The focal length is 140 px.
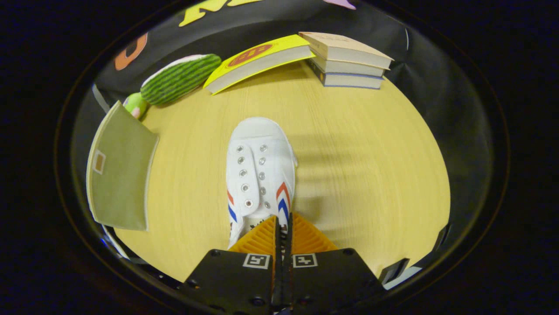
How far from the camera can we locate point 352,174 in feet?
0.578

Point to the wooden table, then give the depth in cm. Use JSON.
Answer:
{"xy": [371, 166], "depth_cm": 17.6}

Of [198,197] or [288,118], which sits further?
[288,118]

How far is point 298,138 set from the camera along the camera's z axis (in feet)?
0.691

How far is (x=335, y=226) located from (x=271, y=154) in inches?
5.08

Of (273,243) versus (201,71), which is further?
(201,71)

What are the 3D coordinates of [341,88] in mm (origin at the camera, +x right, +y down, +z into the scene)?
(128, -181, 255)

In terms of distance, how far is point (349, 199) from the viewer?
0.162 m

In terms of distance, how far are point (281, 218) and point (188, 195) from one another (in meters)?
0.162

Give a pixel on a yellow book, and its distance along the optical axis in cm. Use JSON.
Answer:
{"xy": [258, 61], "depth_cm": 22.1}

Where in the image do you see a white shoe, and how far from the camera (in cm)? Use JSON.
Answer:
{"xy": [260, 170], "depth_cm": 14.9}

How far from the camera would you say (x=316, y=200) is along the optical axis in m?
0.167

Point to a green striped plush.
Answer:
(179, 79)

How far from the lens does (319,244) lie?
8.6cm

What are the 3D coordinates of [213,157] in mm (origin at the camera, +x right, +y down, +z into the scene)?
(-117, -3, 215)

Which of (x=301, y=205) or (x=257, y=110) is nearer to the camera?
(x=301, y=205)

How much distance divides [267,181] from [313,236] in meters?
0.079

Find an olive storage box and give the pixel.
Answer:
(120, 175)

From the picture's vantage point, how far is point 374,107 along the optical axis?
0.735ft

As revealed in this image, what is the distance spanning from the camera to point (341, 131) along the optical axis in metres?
0.207

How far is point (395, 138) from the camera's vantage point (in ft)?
0.625

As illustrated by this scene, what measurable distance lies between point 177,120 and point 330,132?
0.350m
